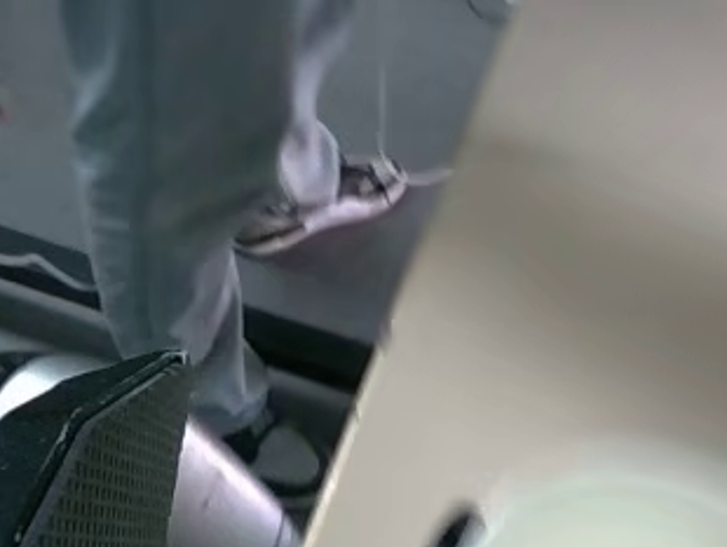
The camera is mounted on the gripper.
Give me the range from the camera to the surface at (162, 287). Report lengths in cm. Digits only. 94.0
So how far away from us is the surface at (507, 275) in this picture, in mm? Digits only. 356
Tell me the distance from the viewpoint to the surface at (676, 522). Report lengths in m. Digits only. 0.171
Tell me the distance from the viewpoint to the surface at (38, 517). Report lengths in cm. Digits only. 6.7
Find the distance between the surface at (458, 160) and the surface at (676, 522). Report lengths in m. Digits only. 0.243
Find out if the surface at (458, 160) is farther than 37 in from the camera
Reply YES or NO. NO
